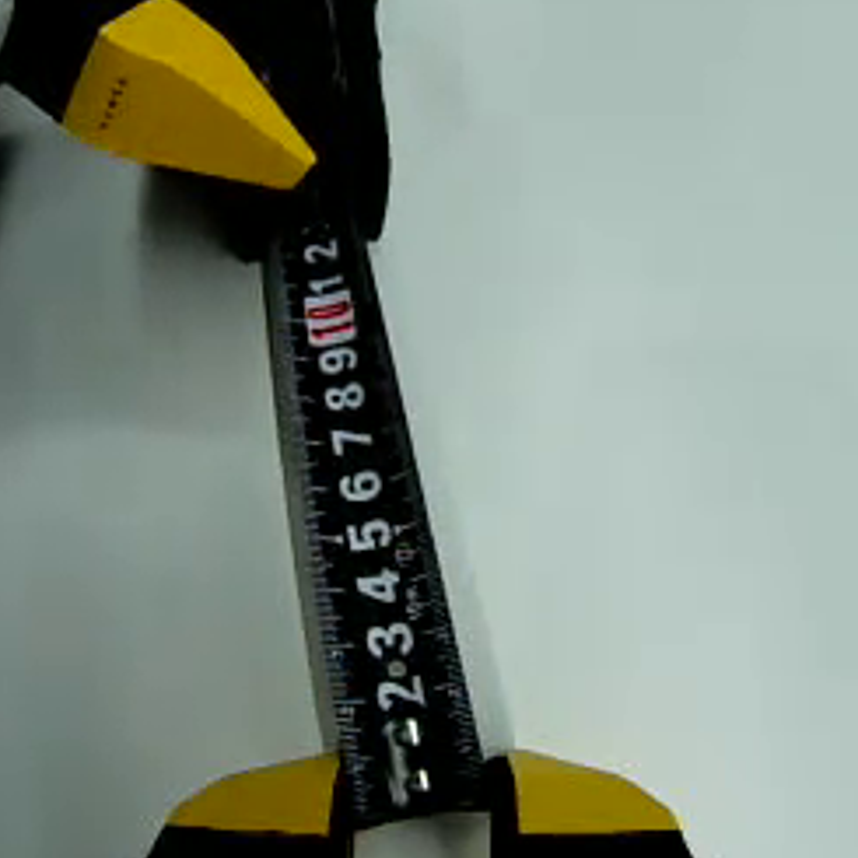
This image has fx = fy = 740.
Operator: How far off is the tape measure @ 372,586 from whoever took this picture? No need to be exact.
Robot: Roughly 12 cm.
Operator: For a two-finger grasp, how wide is the tape measure @ 372,586? No need to be exact.
Robot: It measures about 2 cm.
